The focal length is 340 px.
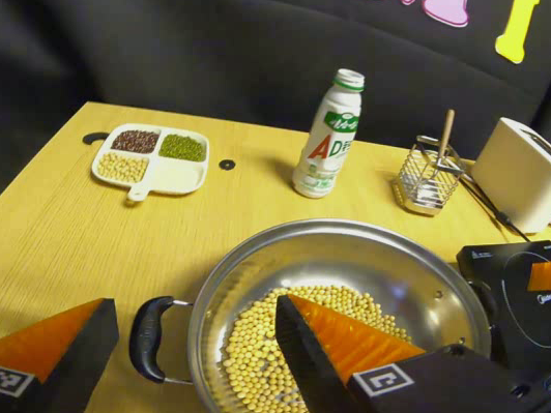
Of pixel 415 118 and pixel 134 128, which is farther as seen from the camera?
pixel 415 118

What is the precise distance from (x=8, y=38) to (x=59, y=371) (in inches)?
25.56

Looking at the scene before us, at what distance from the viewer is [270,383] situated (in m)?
0.25

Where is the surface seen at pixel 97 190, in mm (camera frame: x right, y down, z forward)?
(-226, -17, 381)

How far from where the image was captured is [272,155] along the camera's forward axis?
565 millimetres

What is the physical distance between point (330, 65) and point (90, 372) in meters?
0.69

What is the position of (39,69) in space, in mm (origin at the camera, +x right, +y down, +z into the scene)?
(-434, -284, 454)

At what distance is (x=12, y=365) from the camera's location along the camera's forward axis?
0.236ft

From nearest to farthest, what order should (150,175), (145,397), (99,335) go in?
1. (99,335)
2. (145,397)
3. (150,175)

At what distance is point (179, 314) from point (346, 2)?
0.67 metres

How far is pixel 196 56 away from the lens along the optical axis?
548mm

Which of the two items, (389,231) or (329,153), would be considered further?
(329,153)

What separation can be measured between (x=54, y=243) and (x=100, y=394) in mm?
193

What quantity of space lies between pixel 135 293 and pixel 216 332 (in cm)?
9.2

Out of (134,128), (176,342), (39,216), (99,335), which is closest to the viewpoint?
(99,335)

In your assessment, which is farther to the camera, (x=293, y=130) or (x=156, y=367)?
(x=293, y=130)

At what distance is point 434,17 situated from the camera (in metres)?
0.58

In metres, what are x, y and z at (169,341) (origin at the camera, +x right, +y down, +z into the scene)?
(-0.085, 0.141, 0.266)

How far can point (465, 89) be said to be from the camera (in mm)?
732

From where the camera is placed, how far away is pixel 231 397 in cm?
23.2

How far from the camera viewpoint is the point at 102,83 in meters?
0.53

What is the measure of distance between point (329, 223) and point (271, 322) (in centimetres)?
12.5

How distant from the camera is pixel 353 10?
55.4 cm
